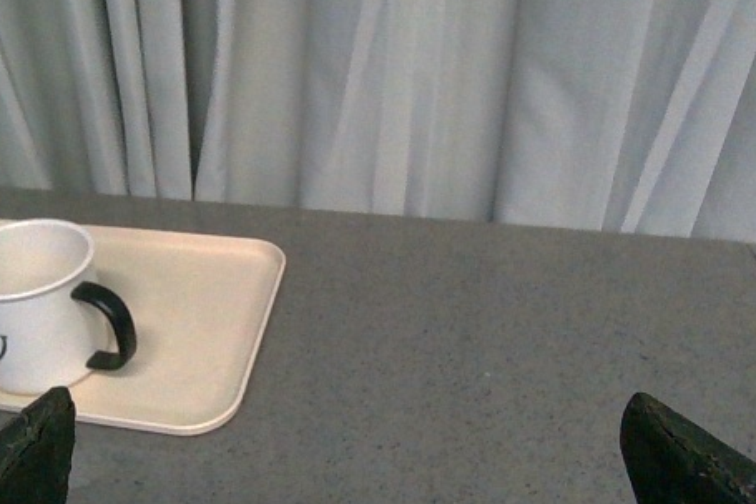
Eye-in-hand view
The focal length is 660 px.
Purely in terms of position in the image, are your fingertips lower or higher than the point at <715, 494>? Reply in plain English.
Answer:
In the image, the fingertips appear higher than the point at <715, 494>.
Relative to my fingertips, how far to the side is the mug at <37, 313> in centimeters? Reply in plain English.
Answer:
Best guess: 16.6 centimetres to the left.
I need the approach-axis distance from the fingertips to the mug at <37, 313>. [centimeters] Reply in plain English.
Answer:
It's 25.6 centimetres.
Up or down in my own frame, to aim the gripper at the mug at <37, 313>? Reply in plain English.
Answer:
Go down.
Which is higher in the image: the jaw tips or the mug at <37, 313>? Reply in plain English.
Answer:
In the image, the mug at <37, 313> appears higher than the jaw tips.
